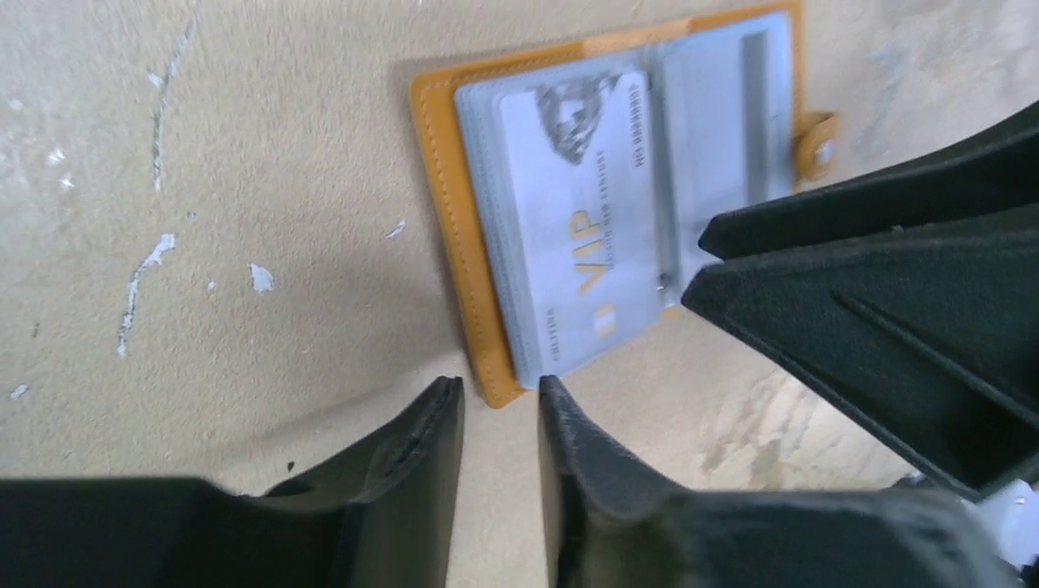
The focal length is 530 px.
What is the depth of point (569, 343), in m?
0.170
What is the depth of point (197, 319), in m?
0.126
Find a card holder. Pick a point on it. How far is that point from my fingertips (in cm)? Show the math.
Where the fingertips would meet: at (499, 388), depth ~ 14.8 cm
Card holder: at (604, 137), depth ~ 15.7 cm
Forward = object depth - fingertip depth = 15.7 - 14.8 = 0.9 cm
Right of the fingertips ~ 3.1 cm
Down from the fingertips ~ -7.3 cm
Distance = sqrt(forward**2 + right**2 + down**2) = sqrt(0.9**2 + 3.1**2 + (-7.3)**2) = 8.0 cm
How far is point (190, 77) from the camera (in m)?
0.113
